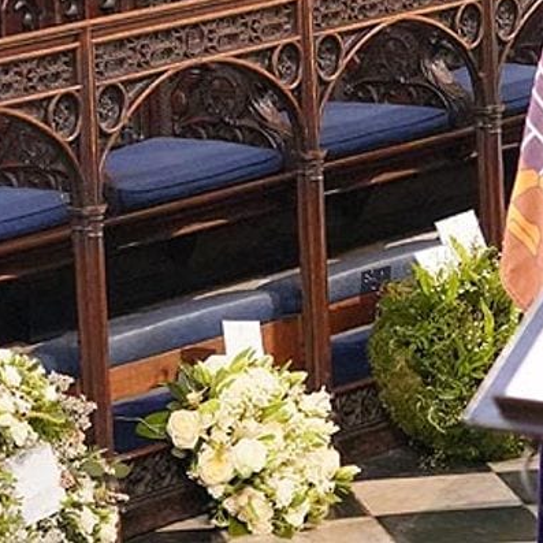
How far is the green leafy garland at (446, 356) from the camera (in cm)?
1017.8
